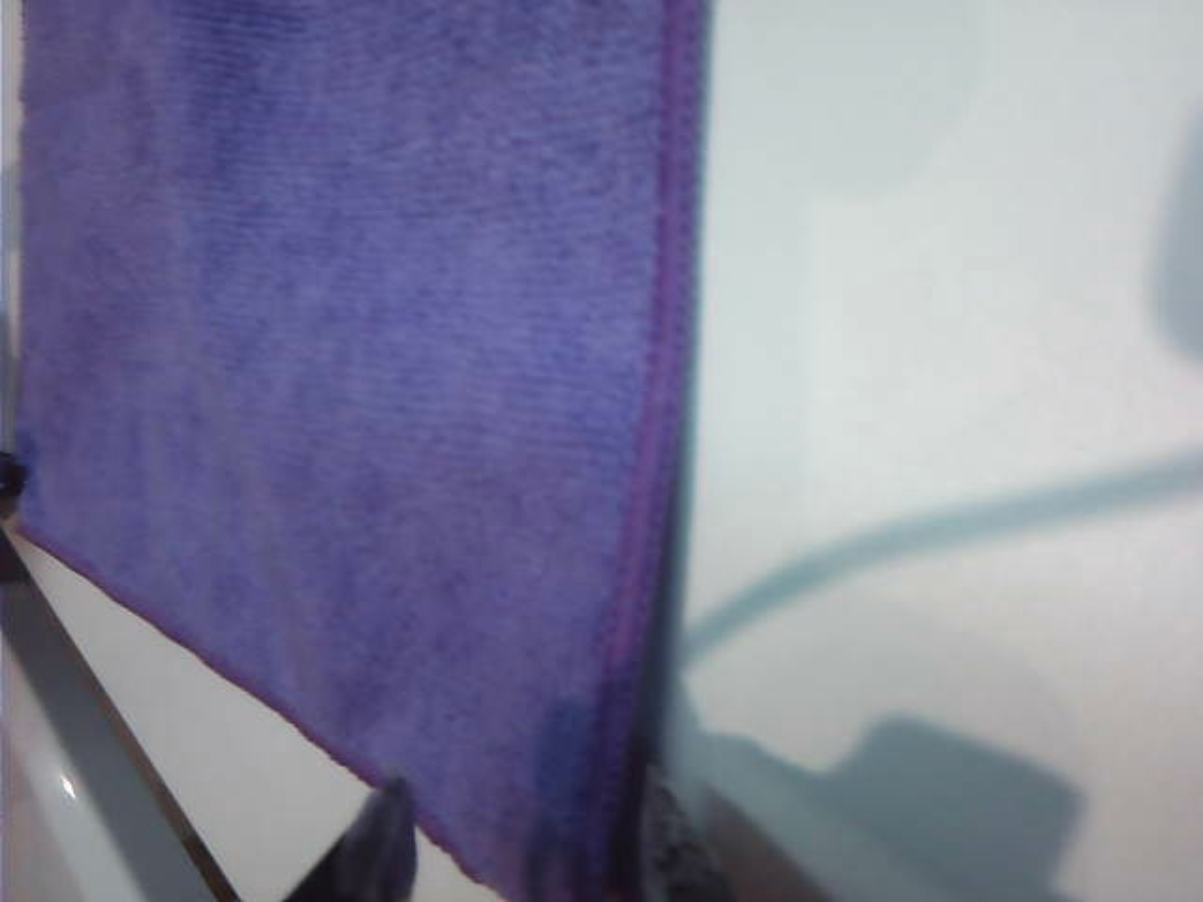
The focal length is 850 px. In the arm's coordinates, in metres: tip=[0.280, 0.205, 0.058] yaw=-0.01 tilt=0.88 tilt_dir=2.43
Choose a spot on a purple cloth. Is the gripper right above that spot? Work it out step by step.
Purple cloth: at (361, 252)
Where the gripper would land: (688, 720)
Error right in the image ≈ -0.068 m
Error up in the image ≈ 0.070 m
Image right, in the arm's axes = (cos(yaw), sin(yaw)) = (cos(-0.01), sin(-0.01)) = (1.000, -0.010)
Image up, in the arm's axes = (-sin(yaw), cos(yaw)) = (0.010, 1.000)
Move = error right * image right + error up * image up = -0.068 * (1.000, -0.010) + 0.070 * (0.010, 1.000) = (-0.067, 0.071) m
New position = tip + move = (0.280, 0.205) + (-0.067, 0.071) = (0.213, 0.276) m
Distance to move = sqrt((-0.067)^2 + 0.071^2) = 0.098 m
Lined up (within 0.02 m)? 0.098 >= 0.02, so no
